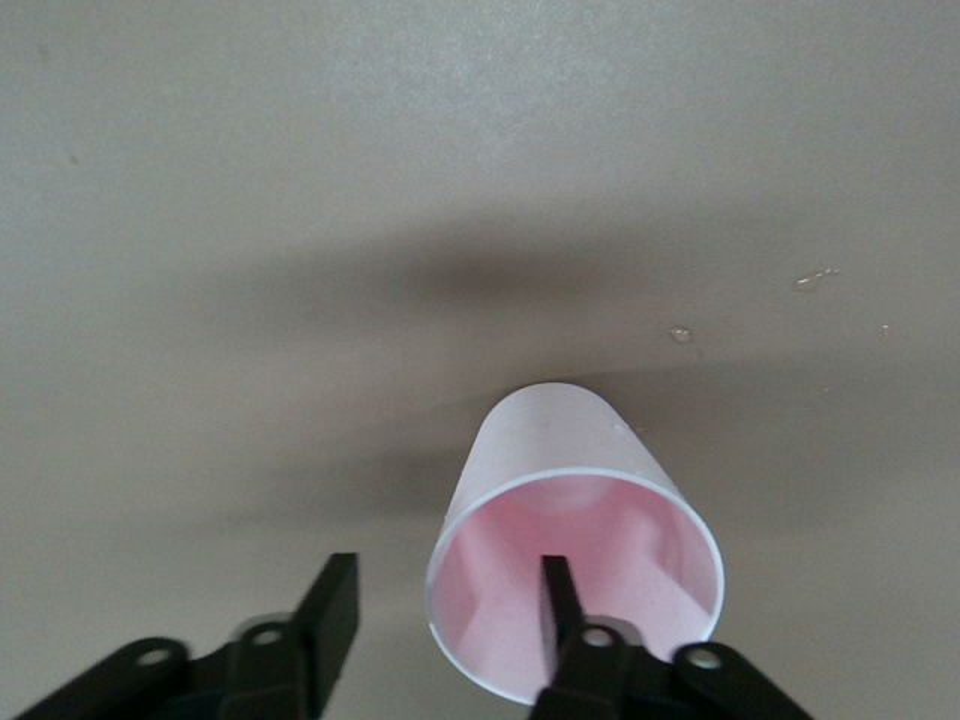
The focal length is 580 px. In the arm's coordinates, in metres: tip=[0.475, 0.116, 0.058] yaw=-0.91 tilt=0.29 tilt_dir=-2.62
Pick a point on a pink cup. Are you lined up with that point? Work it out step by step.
Pink cup: at (578, 450)
Going straight down, the gripper lands at: (448, 586)
Offset right in the picture: about 0.035 m
Offset up in the picture: about 0.045 m
Picture right, in the arm's axes = (cos(yaw), sin(yaw)) = (cos(-0.91), sin(-0.91)) = (0.614, -0.790)
Picture up, in the arm's axes = (-sin(yaw), cos(yaw)) = (0.790, 0.614)
Move = offset right * picture right + offset up * picture up = 0.035 * (0.614, -0.790) + 0.045 * (0.790, 0.614) = (0.057, 0.000) m
New position = tip + move = (0.475, 0.116) + (0.057, 0.000) = (0.532, 0.116) m
Distance to move = sqrt(0.057^2 + 0.000^2) = 0.057 m
Lined up (within 0.02 m)? 0.057 >= 0.02, so no
